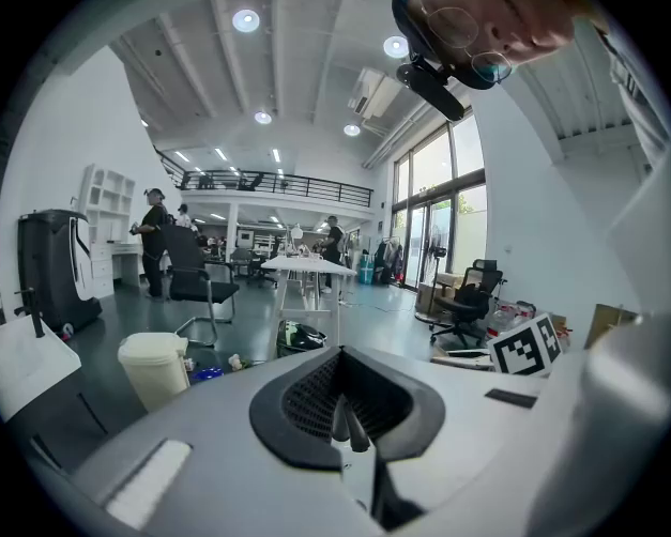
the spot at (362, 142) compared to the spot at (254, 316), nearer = the spot at (254, 316)
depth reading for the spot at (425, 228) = 3.62 m
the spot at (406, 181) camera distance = 4.47 m
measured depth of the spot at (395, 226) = 4.99 m
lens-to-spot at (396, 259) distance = 4.31 m
